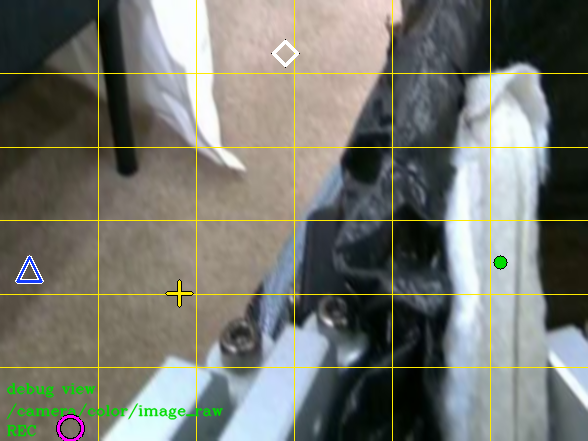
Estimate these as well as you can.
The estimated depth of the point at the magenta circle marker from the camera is 45.7 cm.
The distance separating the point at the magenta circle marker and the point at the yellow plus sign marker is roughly 14.2 cm.
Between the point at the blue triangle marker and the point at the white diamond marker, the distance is 48.2 cm.
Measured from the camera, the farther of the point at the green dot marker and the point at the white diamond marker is the point at the white diamond marker.
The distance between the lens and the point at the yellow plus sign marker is 54.7 cm.
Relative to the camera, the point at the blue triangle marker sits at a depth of 54.8 cm.
